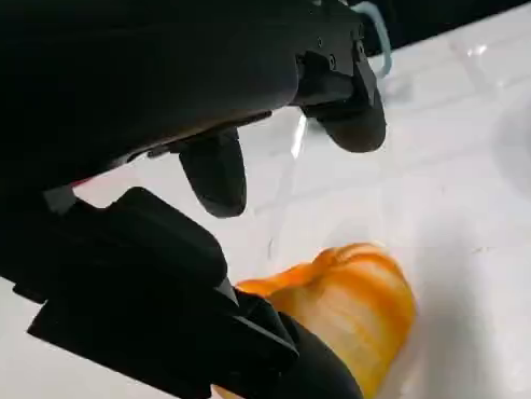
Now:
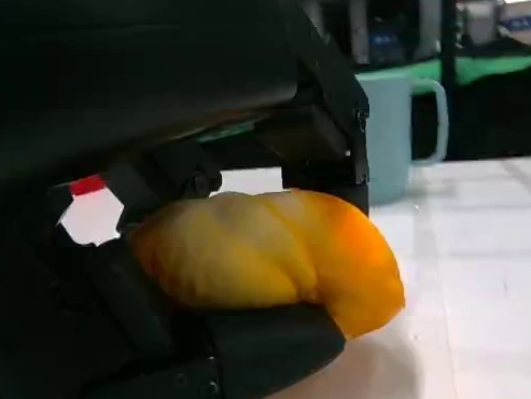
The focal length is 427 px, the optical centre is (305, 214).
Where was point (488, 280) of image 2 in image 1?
[433, 187]
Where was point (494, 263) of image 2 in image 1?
[438, 168]
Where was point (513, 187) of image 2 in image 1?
[456, 72]
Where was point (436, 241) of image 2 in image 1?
[397, 155]
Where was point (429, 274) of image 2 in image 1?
[394, 190]
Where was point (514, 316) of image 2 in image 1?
[448, 214]
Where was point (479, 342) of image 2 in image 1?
[427, 240]
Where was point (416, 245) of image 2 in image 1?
[383, 163]
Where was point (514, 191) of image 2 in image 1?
[457, 77]
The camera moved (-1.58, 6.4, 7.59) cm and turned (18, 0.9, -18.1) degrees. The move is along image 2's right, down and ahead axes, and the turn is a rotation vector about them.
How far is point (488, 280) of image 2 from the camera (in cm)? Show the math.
Same point in image 1: (433, 187)
Lens distortion: small
Without the rotation = (433, 187) rotated by (-18, -0.9, 18.1) degrees = (412, 364)
Parallax in y = 364 − 280 = 84 px
Pixels from centre = 364 − 214 = 150 px
Depth = (focal length × move down − pixels from centre × move ahead) ÷ parallax = (427 × 6.4 − 150 × 7.59) ÷ 84 = (2732.8 − 1138.5) ÷ 84 = 1594.3 ÷ 84 = 19.0 cm
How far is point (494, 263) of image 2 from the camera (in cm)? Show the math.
Same point in image 1: (438, 168)
Lens distortion: small
Without the rotation = (438, 168) rotated by (-18, -0.9, 18.1) degrees = (421, 346)
Parallax in y = 346 − 263 = 83 px
Pixels from centre = 346 − 214 = 132 px
Depth = (focal length × move down − pixels from centre × move ahead) ÷ parallax = (427 × 6.4 − 132 × 7.59) ÷ 83 = (2732.8 − 1001.88) ÷ 83 = 1730.92 ÷ 83 = 20.9 cm
